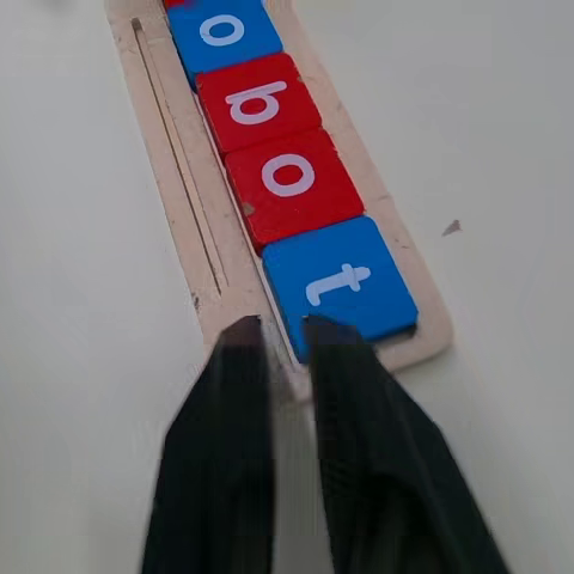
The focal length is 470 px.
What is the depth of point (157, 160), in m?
0.139
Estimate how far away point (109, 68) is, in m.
0.160
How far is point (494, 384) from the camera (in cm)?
11.8
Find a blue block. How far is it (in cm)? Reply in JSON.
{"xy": [335, 272], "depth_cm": 11.9}
